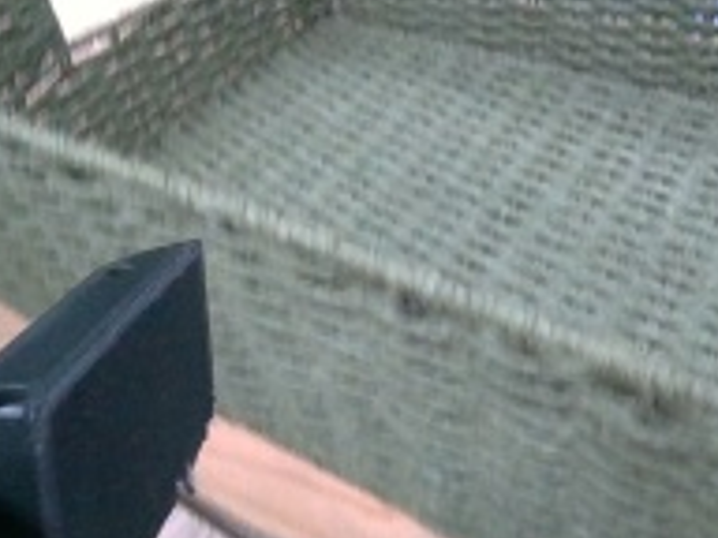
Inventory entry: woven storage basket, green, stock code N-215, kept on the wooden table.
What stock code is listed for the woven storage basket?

The stock code listed for the basket is N-215.

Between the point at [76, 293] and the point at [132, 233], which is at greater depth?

The point at [132, 233], by depth.

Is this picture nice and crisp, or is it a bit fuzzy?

It is a bit fuzzy, with the woven texture looking soft and blurred.

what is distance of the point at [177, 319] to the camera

Estimated at 9.1 cm.

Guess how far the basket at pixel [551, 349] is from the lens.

15.2 cm from the camera.

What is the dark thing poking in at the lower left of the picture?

A black gripper finger

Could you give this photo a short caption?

Empty green woven basket beside a gripper

